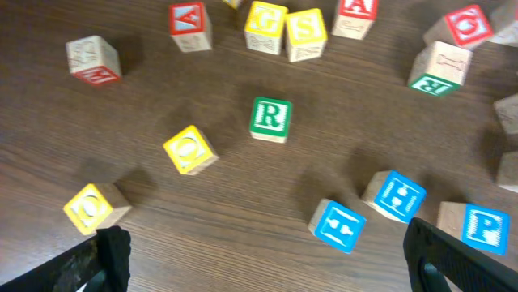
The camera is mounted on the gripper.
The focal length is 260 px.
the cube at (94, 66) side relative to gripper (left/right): left
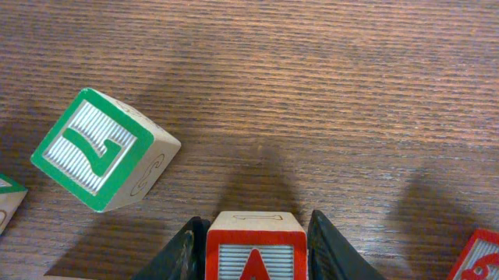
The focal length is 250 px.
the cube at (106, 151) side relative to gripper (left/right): left
